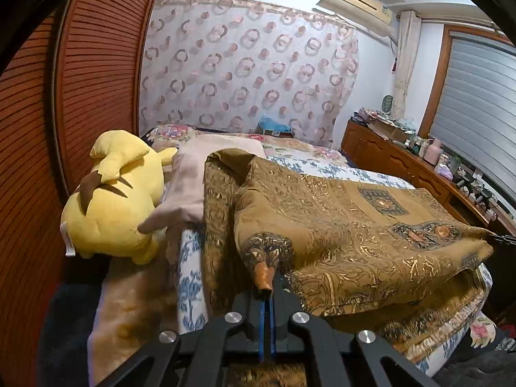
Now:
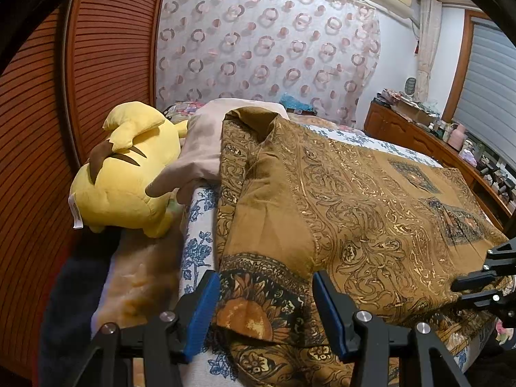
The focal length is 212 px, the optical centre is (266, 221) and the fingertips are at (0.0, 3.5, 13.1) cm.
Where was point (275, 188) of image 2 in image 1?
[253, 225]
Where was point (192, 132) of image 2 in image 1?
[178, 172]
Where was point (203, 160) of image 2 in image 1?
[190, 205]
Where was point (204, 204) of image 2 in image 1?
[192, 245]
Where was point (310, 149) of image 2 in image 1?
[284, 184]
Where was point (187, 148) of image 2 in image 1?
[173, 189]
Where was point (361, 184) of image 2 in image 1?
[331, 214]
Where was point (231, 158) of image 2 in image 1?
[213, 203]
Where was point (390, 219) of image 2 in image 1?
[357, 240]
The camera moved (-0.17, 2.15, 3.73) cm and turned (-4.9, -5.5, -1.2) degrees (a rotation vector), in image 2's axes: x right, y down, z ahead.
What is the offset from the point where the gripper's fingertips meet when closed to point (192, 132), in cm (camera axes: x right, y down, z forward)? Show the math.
Same point in image 1: (178, 172)
Lens distortion: too large to triangulate
Estimated depth: about 27.1 cm
Right of the camera: about -10.5 cm
Down from the camera: about -12.7 cm
Offset = (right, down, depth) - fingertips = (-10.5, -12.7, 27.1) - (0.0, 3.5, 13.1) = (-10.5, -16.2, 14.0) cm
If I closed now, would that point be between the fingertips? no
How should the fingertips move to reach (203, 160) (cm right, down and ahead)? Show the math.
Same point in image 1: (190, 205)
Lens distortion: too large to triangulate
Estimated depth: about 20.9 cm
Right of the camera: about -6.6 cm
Down from the camera: about -6.3 cm
Offset = (right, down, depth) - fingertips = (-6.6, -6.3, 20.9) - (0.0, 3.5, 13.1) = (-6.6, -9.8, 7.8) cm
If I closed now, would that point be between the fingertips? no
